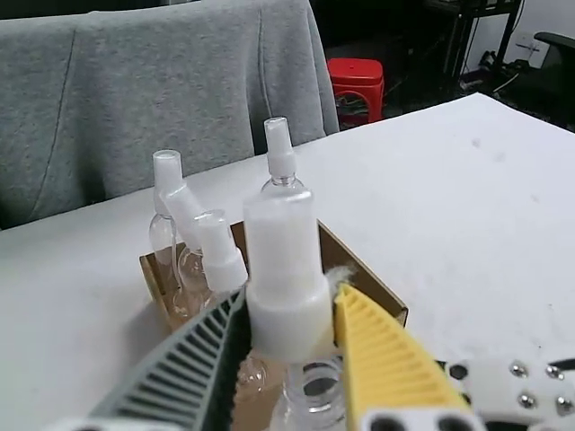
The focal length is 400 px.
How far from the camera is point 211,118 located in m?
0.476

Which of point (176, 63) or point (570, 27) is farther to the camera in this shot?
point (570, 27)

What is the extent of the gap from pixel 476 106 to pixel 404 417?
2.318 ft

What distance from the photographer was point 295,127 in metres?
0.552

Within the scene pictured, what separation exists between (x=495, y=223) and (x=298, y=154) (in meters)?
0.258

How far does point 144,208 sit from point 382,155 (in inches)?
12.40

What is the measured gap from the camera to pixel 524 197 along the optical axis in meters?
0.471

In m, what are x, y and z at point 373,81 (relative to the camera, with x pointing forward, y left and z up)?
(1.499, -0.311, 0.495)

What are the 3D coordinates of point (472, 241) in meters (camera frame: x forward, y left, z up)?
(0.413, -0.186, -0.027)

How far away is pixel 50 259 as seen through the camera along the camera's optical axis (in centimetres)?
41.0

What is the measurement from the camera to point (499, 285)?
0.365 meters

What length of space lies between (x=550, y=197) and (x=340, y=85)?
3.823 feet

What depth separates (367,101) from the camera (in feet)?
5.107

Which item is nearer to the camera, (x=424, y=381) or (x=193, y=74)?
(x=424, y=381)

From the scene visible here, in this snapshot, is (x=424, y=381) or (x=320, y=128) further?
(x=320, y=128)

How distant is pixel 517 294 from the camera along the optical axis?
1.172 ft

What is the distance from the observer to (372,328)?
0.331 ft

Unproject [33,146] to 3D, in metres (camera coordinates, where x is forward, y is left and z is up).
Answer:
(0.421, 0.264, 0.071)

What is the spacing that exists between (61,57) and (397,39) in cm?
183.8

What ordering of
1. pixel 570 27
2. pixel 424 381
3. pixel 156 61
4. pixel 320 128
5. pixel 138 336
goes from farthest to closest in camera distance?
pixel 570 27, pixel 320 128, pixel 156 61, pixel 138 336, pixel 424 381

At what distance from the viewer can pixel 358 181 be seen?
1.648ft

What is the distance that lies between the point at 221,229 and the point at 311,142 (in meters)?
0.393

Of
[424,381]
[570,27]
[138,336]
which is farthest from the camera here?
[570,27]
